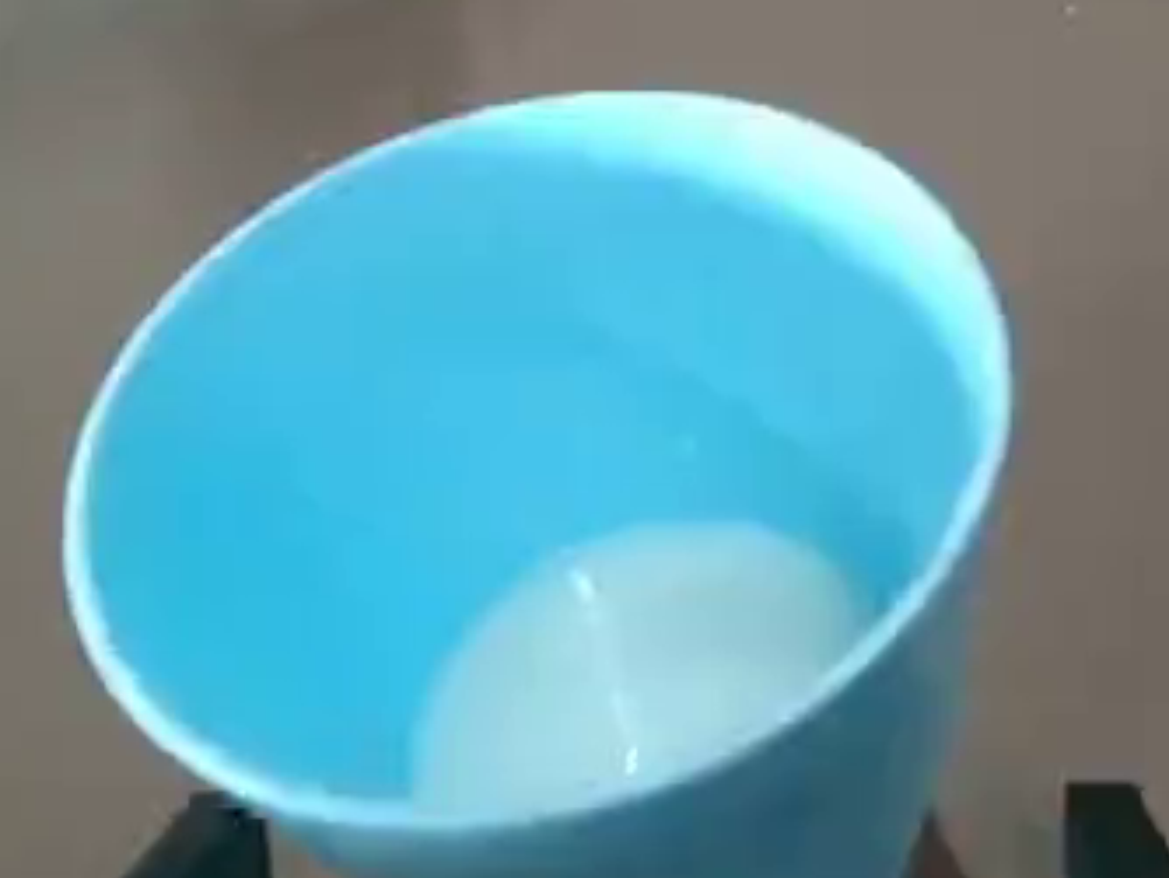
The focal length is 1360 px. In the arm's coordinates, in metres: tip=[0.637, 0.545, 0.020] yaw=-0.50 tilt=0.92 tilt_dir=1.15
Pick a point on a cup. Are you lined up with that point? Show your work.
Cup: pixel (575, 491)
Spot straight below the gripper: (679, 795)
Gap right in the picture ≈ -0.010 m
Gap up in the picture ≈ 0.030 m
Picture right, in the arm's axes = (cos(yaw), sin(yaw)) = (cos(-0.50), sin(-0.50)) = (0.878, -0.479)
Picture up, in the arm's axes = (-sin(yaw), cos(yaw)) = (0.479, 0.878)
Move = gap right * picture right + gap up * picture up = -0.010 * (0.878, -0.479) + 0.030 * (0.479, 0.878) = (0.006, 0.031) m
New position = tip + move = (0.637, 0.545) + (0.006, 0.031) = (0.643, 0.576) m
Distance to move = sqrt(0.006^2 + 0.031^2) = 0.032 m
Lined up (within 0.02 m)? 0.032 >= 0.02, so no
